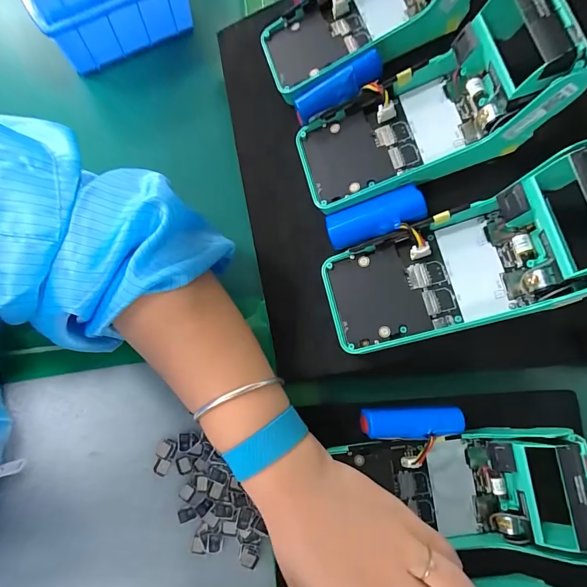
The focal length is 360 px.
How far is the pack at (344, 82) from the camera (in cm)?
26.2
